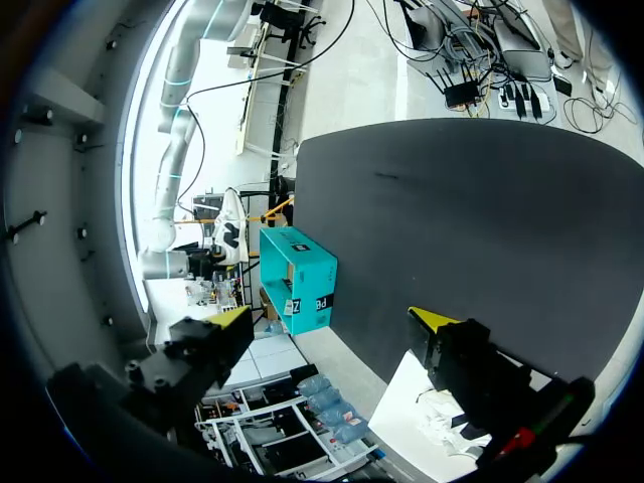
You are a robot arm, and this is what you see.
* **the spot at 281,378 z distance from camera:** 2.51m.
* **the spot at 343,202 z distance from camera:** 0.64m.
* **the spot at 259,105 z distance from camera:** 2.81m.
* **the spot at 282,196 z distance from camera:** 3.03m.
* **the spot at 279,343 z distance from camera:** 3.13m.
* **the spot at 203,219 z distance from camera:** 2.40m.
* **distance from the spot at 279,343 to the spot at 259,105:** 3.91m.
